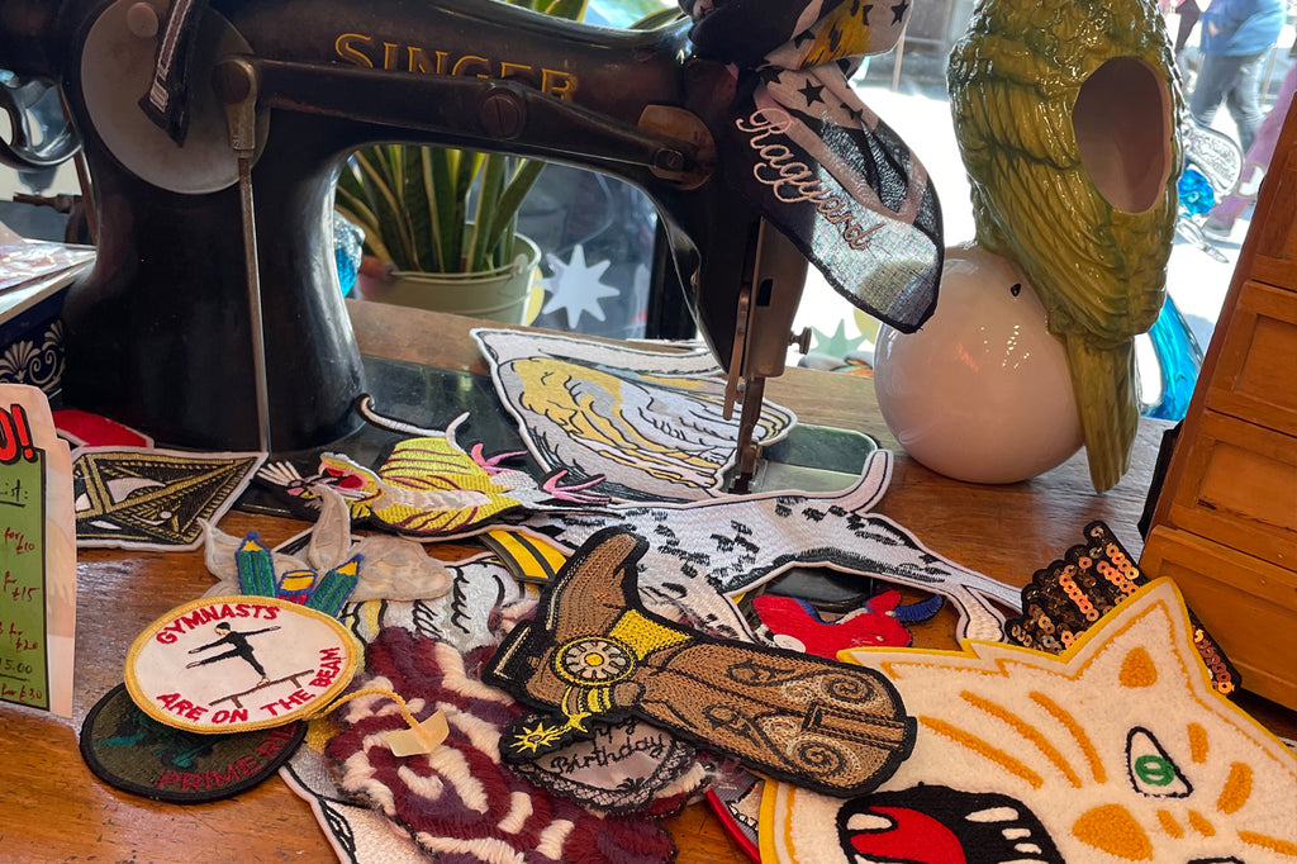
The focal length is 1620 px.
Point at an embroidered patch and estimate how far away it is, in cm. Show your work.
Location: (774, 547)
Opposite edges: (522, 528), (1020, 590)
Size in the image = √((1020 − 522)² + (590 − 528)²) = 502 px
True size ≈ 21.9 cm
Depth = focal length × true size ÷ size in the image = 1620 × 21.9 ÷ 502 = 70.7 cm
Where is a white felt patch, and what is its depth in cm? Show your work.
Location: (623, 414)
Opposite edges: (483, 355), (780, 437)
Size in the image = √((780 − 483)² + (437 − 355)²) = 308 px
True size ≈ 15.6 cm
Depth = focal length × true size ÷ size in the image = 1620 × 15.6 ÷ 308 = 82.1 cm
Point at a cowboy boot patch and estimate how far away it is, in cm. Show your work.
Location: (690, 684)
Opposite edges: (516, 630), (912, 746)
Size in the image = √((912 − 516)² + (746 − 630)²) = 413 px
True size ≈ 15.4 cm
Depth = focal length × true size ÷ size in the image = 1620 × 15.4 ÷ 413 = 60.4 cm
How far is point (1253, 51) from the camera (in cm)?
103.0
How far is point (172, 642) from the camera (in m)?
0.60
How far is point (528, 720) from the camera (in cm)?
58.9
